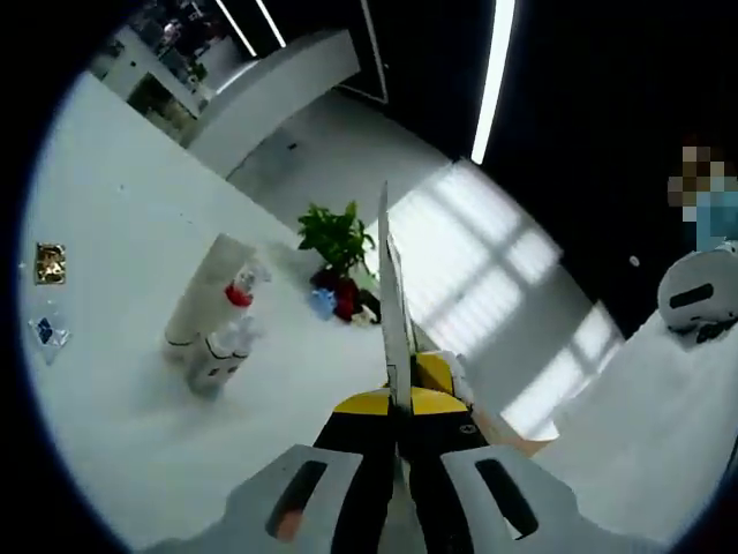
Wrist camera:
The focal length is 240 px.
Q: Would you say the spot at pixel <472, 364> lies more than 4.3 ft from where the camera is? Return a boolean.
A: true
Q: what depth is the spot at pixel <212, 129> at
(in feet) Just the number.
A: 5.2
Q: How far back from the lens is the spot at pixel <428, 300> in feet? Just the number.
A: 7.6
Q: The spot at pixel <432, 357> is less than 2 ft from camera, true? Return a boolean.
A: true
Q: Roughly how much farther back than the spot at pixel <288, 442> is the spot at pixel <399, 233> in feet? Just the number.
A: 7.1
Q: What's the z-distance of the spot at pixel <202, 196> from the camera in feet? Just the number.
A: 1.9
